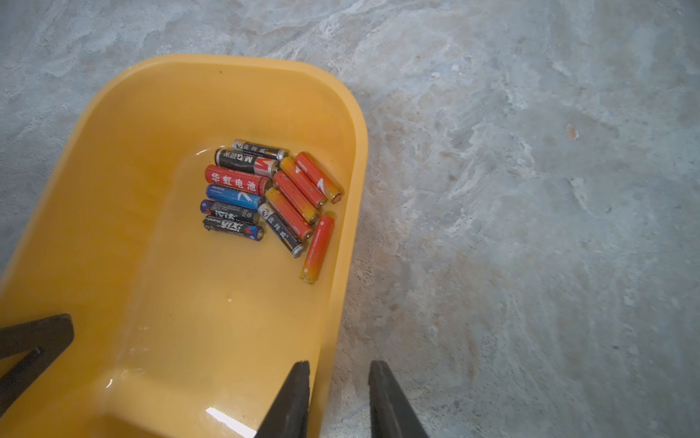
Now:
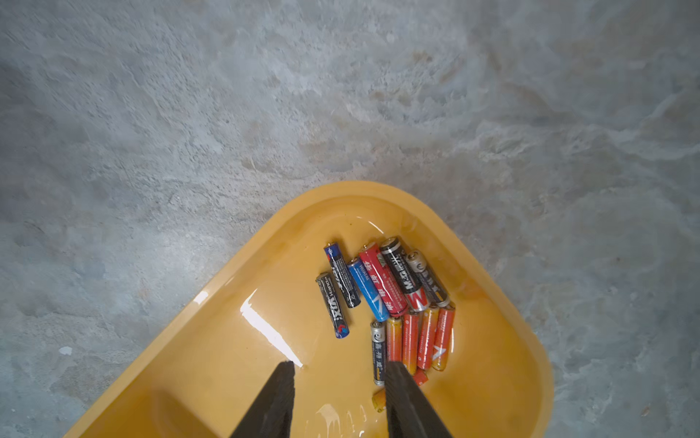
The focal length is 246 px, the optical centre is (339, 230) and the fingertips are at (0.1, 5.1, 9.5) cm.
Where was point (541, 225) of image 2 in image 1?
[340, 76]
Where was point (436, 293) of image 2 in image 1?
[267, 153]
